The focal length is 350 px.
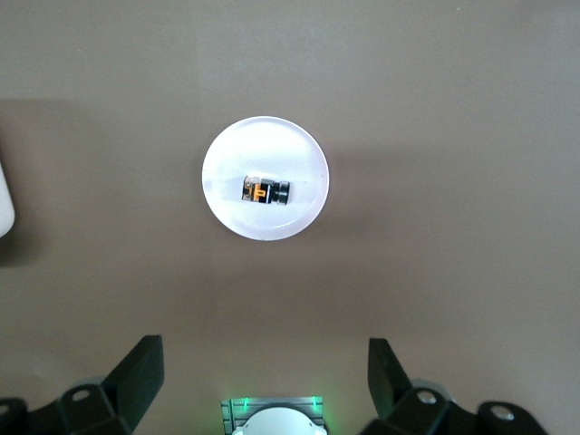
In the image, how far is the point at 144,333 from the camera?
0.621m

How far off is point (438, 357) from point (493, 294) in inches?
5.93

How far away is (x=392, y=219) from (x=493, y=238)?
168mm

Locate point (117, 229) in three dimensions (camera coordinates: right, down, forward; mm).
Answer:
(-279, 17, 557)

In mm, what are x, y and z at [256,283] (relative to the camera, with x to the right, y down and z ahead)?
(-60, 107, 585)

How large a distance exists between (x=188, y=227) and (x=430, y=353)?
0.479 metres

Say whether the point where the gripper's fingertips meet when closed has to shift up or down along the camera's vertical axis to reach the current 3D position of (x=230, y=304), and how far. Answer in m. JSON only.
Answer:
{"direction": "down", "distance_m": 0.085}

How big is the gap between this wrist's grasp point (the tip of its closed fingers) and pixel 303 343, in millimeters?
489

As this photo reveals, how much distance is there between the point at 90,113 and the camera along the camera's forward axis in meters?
0.498

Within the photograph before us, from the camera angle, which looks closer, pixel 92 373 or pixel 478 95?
pixel 478 95

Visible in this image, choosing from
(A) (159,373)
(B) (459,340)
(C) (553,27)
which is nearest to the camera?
(A) (159,373)

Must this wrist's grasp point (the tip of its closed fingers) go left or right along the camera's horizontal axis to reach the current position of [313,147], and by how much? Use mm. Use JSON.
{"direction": "right", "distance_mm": 41}

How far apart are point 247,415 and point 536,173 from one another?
663 millimetres

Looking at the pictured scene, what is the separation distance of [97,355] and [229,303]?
0.903ft

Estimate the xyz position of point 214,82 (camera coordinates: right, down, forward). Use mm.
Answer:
(-108, -190, 484)

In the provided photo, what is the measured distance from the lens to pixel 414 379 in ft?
2.118

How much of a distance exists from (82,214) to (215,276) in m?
0.230

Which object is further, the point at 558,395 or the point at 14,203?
the point at 558,395

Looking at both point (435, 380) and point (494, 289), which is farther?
point (435, 380)

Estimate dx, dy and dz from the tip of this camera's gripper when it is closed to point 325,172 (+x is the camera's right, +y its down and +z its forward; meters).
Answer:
(0.060, -0.127, 0.348)

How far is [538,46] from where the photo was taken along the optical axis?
18.40 inches

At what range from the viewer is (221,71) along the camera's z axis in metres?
0.479

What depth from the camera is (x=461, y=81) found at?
0.482 m

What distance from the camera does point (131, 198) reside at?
53.9 centimetres

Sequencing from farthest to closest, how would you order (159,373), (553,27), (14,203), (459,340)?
(459,340), (14,203), (553,27), (159,373)

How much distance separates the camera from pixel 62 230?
559mm

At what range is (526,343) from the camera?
621 mm
